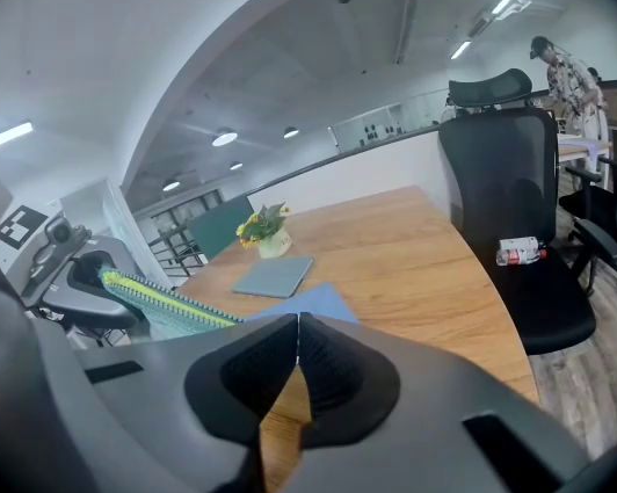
**Could you estimate how far the surface at 139,203 is from the camera?
Options: 157 centimeters | 111 centimeters | 221 centimeters | 311 centimeters**
311 centimeters

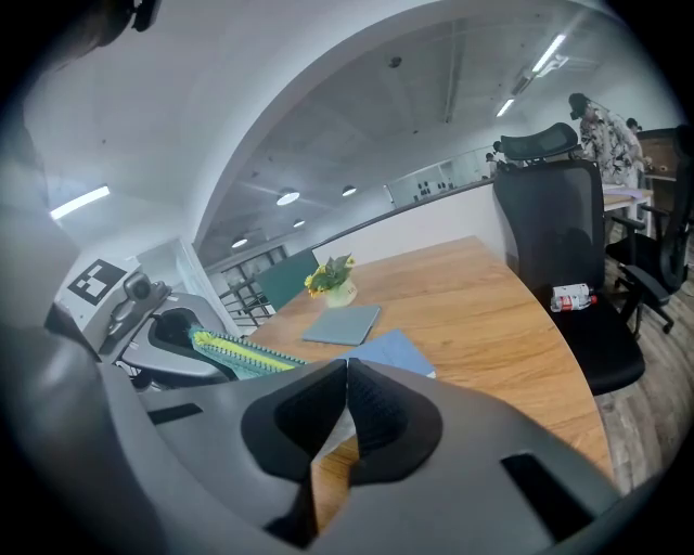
**Could you estimate how far the surface at 343,185 is from the camera?
Options: 938 centimeters | 1804 centimeters | 488 centimeters**
488 centimeters

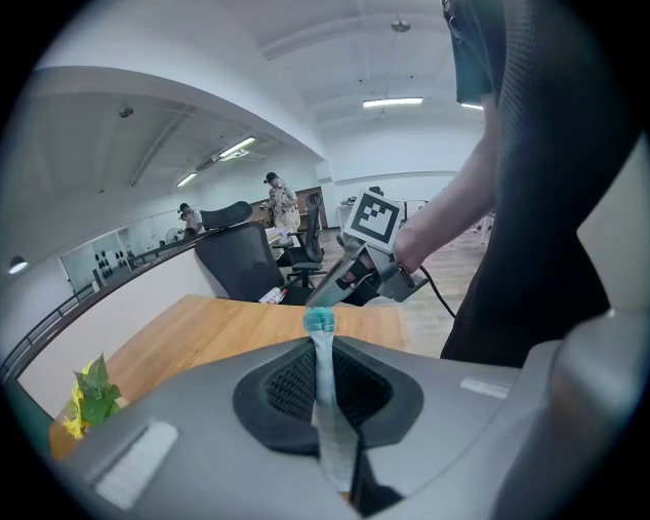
**Could you estimate how far the surface at 195,201 is from the camera?
Options: 467 centimeters | 258 centimeters**
467 centimeters

